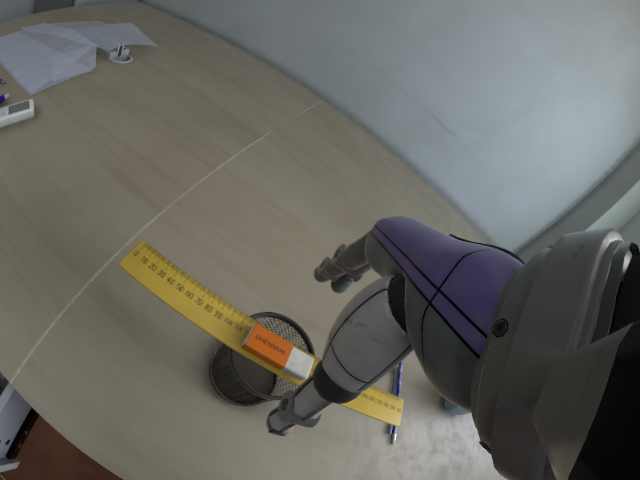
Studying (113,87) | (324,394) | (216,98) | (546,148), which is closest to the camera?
(324,394)

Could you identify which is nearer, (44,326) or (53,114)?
(44,326)

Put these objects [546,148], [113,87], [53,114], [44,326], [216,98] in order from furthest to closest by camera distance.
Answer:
[546,148] > [216,98] > [113,87] > [53,114] > [44,326]

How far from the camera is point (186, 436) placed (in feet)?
0.681

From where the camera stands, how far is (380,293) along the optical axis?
8.8 centimetres

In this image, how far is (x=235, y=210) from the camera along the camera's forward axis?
429mm

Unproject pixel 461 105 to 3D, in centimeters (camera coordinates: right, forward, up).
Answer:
(54.8, 88.1, 52.1)

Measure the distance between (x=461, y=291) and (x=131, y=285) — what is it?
33.2cm

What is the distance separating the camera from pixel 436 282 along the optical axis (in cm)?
7.0

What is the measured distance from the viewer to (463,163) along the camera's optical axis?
1.018 m

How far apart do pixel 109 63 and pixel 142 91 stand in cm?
18.5

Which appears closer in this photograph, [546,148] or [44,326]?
[44,326]

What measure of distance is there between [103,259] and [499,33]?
127.1 cm

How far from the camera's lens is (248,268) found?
14.96 inches

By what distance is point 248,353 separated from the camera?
0.208 metres

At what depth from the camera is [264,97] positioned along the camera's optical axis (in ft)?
2.450

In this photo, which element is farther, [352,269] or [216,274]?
[216,274]

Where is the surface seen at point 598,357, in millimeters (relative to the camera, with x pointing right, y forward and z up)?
(20, 11, -8)

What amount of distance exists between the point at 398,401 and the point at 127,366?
0.956ft

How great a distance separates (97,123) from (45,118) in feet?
0.382

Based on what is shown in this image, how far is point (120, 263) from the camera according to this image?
0.610 ft

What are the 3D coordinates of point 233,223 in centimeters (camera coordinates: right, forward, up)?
(-13.4, 41.2, 2.6)

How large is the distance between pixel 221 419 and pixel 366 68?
43.96 inches
